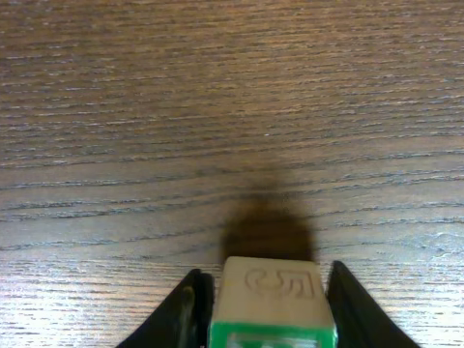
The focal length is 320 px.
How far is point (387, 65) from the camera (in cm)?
9.3
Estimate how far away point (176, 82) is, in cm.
9.5
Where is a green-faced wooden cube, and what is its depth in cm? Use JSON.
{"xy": [272, 314], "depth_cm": 7.5}
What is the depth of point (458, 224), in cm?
10.2
